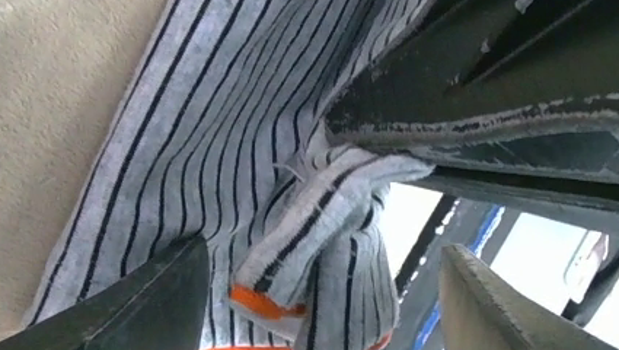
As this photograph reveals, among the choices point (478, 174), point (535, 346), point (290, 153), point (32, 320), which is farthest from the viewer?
point (290, 153)

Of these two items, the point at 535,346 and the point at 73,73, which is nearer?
the point at 535,346

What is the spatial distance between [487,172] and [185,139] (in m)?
0.074

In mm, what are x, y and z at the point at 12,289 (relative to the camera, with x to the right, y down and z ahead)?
(-62, 24, 138)

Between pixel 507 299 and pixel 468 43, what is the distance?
0.144ft

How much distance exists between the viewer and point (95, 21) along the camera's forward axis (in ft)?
0.404

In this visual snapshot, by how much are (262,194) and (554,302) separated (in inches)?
24.80

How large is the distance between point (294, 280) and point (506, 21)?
73 mm

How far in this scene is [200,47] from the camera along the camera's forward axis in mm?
142

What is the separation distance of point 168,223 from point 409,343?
23.8 cm

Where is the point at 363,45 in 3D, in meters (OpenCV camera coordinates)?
(0.015, -0.035, 0.171)

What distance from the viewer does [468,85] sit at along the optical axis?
0.102 meters

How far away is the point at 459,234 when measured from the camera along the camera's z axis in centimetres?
34.5

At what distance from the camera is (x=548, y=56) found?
0.091 m

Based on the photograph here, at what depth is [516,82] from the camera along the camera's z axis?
0.094 meters

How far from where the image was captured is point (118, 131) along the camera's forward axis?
13.8 cm

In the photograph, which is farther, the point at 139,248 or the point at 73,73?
the point at 139,248

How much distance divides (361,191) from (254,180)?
2.04 inches

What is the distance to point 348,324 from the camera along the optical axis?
14.2 centimetres

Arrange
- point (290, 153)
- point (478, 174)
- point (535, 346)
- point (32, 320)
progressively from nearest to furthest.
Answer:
point (535, 346) < point (478, 174) < point (32, 320) < point (290, 153)

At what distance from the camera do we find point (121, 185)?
0.469 feet

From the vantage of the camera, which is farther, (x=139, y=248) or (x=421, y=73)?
(x=139, y=248)

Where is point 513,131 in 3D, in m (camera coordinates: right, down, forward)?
(0.028, -0.006, 0.084)
